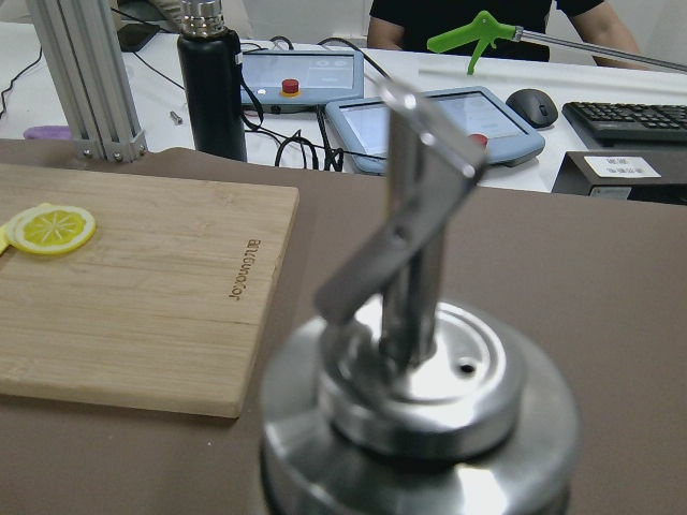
- the spot at pixel column 672, row 116 camera depth: 32.8 inches
- the spot at pixel column 631, row 173 depth: 24.4 inches
- the spot at pixel column 466, row 420 distance to camera: 5.9 inches
- the spot at pixel column 212, row 18 or the spot at pixel column 31, row 414 farther away: The spot at pixel column 212, row 18
- distance camera to the spot at pixel column 332, row 474: 6.0 inches
